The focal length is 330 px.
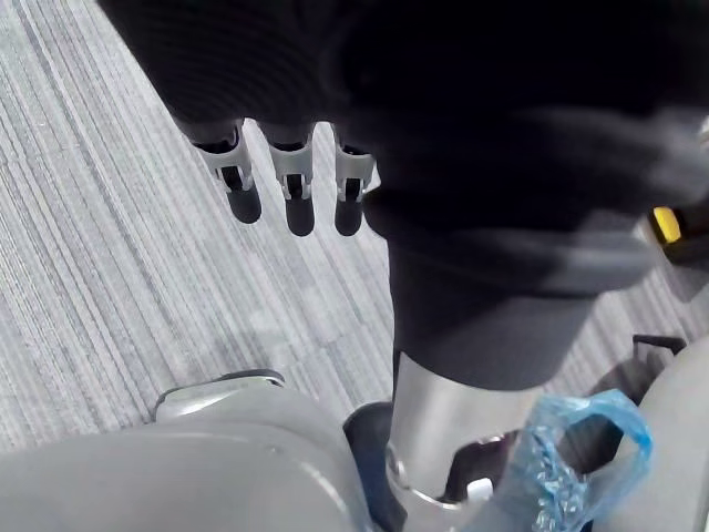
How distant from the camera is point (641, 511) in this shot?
1.605ft

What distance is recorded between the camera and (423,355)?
0.236ft

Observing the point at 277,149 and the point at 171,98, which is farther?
the point at 277,149

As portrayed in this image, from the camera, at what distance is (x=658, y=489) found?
49.0cm

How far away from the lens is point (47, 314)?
1.430 feet

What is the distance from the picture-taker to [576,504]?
0.38m

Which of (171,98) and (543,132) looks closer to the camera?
(543,132)

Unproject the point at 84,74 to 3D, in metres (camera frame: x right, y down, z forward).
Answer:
(-0.427, -0.312, 0.511)

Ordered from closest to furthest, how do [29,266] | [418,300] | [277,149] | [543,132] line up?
1. [543,132]
2. [418,300]
3. [277,149]
4. [29,266]

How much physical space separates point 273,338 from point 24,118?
0.47 m

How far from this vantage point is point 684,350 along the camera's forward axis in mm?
728

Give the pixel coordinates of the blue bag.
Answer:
(568, 452)

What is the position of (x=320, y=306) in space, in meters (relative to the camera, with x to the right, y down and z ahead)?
(-0.072, 0.051, 0.579)

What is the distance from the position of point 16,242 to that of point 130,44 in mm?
557

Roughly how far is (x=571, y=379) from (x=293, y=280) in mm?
694

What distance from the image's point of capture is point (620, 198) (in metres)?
0.05

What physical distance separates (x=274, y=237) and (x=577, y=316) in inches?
21.60

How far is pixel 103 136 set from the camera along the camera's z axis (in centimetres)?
50.4
